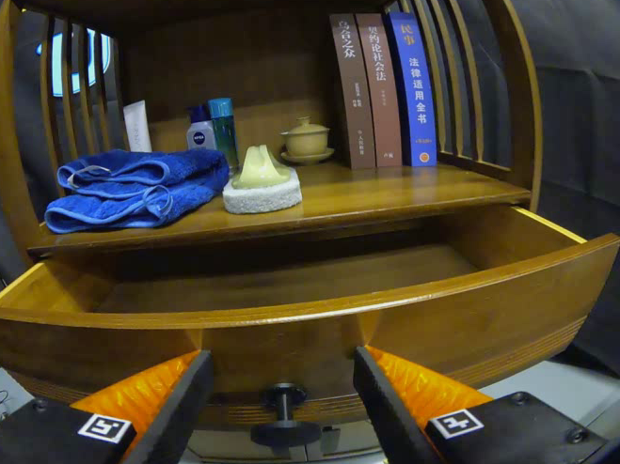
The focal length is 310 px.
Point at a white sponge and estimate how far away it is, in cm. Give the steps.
Pixel: (246, 201)
Edges: (224, 200), (299, 185)
Apparent size = √((299 − 224)² + (200 − 185)²) = 76 px
Actual size ≈ 6.9 cm
Distance from the camera = focal length × actual size ÷ apparent size = 310 × 6.9 ÷ 76 = 28.1 cm
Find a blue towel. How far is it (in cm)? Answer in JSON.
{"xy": [137, 189], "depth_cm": 27.8}
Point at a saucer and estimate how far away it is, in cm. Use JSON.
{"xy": [322, 156], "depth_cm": 46.5}
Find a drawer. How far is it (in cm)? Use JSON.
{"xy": [464, 290], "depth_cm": 12.9}
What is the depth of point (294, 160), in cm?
47.2
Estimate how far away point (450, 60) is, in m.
0.305
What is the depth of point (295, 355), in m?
0.138
